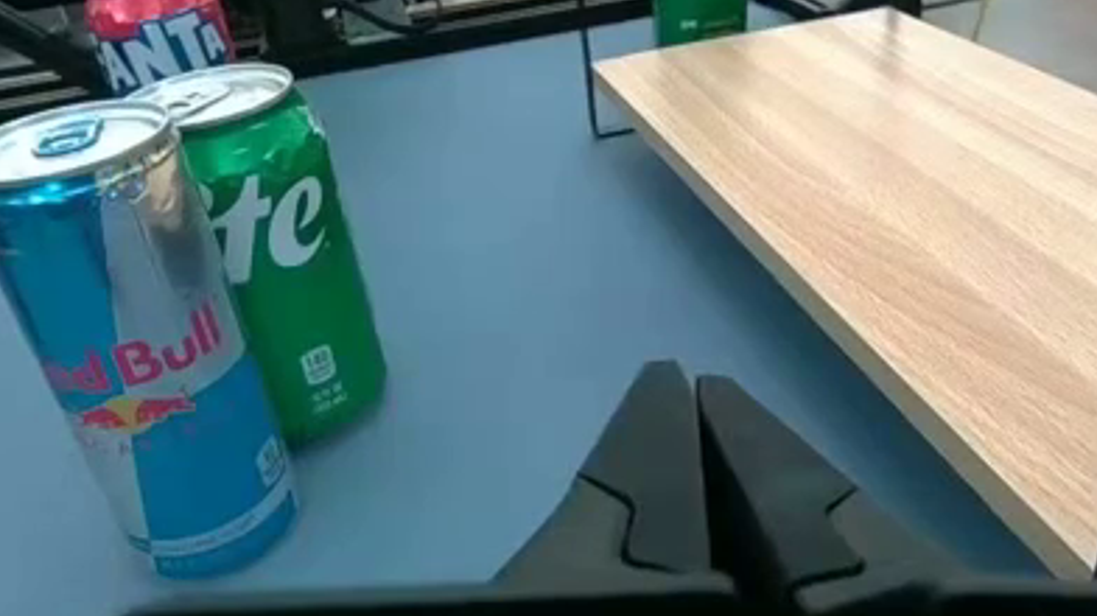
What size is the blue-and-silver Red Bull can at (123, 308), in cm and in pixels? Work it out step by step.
Physical size: about 14.0 cm
Edges: (45, 112), (228, 569)
Size in the image = sqrt((228 - 45)^2 + (569 - 112)^2) = 492 px
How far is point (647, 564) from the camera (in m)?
0.06
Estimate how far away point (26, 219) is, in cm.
21.9
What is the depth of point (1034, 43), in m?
2.50
